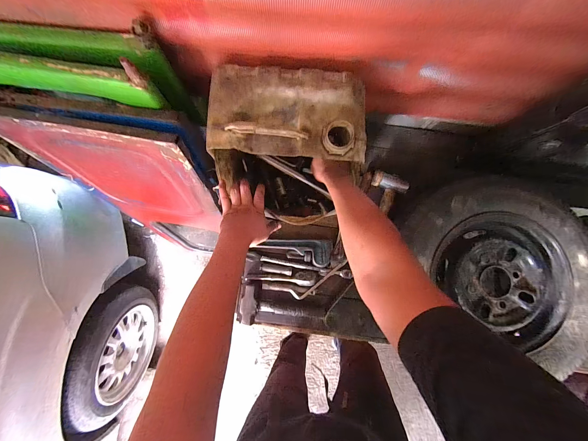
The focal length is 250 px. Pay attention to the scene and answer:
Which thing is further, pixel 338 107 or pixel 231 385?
pixel 231 385

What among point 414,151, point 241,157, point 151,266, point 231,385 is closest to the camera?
point 241,157

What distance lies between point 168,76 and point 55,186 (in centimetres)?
70.3

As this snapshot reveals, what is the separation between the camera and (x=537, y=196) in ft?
1.913

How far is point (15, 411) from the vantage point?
686 millimetres

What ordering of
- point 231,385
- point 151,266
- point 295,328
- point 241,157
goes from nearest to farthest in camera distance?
point 241,157
point 295,328
point 231,385
point 151,266

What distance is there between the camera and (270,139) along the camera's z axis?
0.451m

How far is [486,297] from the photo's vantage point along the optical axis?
59.5cm

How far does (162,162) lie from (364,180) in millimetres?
513

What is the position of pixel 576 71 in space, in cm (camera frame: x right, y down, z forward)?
(47.0, -24.8, 41.2)

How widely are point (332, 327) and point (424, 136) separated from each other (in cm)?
63.1

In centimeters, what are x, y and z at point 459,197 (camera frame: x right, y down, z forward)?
(38.6, -5.3, 57.7)

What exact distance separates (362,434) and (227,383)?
1.006 metres

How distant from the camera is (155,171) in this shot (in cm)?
50.6

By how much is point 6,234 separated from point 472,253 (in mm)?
1221

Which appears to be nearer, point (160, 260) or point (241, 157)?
point (241, 157)

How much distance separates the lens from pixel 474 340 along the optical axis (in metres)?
0.219

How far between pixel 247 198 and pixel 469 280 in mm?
559

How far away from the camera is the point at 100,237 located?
1.001 meters

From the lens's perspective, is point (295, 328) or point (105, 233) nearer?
point (295, 328)

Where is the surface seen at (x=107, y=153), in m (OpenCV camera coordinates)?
(-0.352, -0.126, 0.468)

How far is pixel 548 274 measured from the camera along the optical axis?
23.21 inches

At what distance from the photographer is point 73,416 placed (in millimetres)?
851
